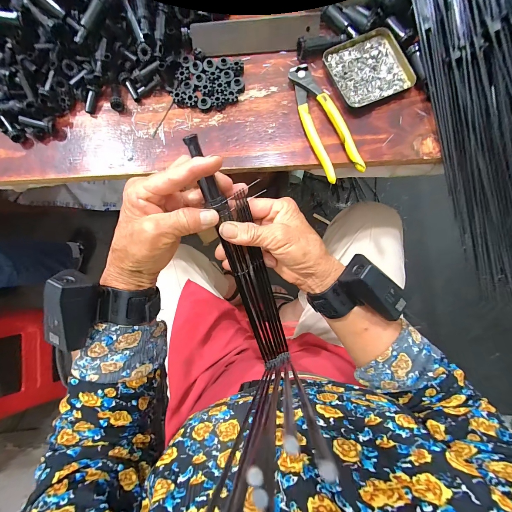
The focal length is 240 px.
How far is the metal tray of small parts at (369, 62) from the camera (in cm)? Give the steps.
Edges: (334, 84), (403, 53)
Physical size parallel to the image plane ≈ 10.4 cm
Size in the image = √((403 - 334)² + (84 - 53)²) = 76 px
Distance = focal length · physical size / size in the image = 240 · 10.4 / 76 = 32.8 cm
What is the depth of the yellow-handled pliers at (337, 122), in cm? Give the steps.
Edges: (307, 65), (355, 168)
Physical size parallel to the image plane ≈ 15.0 cm
Size in the image = √((355 - 307)² + (168 - 65)²) = 114 px
Distance = focal length · physical size / size in the image = 240 · 15.0 / 114 = 31.6 cm
